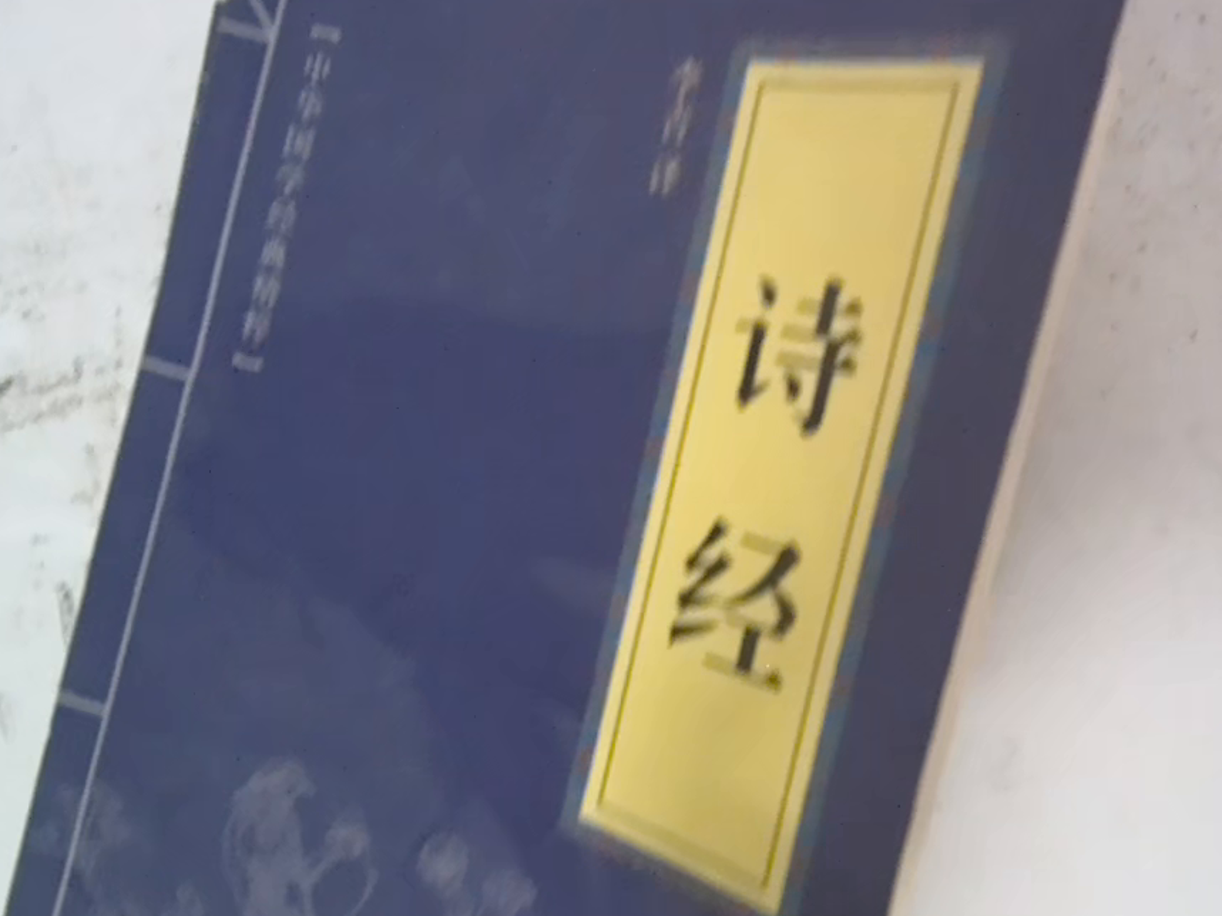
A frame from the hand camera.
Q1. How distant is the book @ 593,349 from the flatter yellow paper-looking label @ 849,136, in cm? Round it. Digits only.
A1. 4

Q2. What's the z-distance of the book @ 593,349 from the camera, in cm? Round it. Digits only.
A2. 12

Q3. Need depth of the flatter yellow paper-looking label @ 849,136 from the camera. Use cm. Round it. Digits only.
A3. 11

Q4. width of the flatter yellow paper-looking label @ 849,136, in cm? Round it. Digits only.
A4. 3

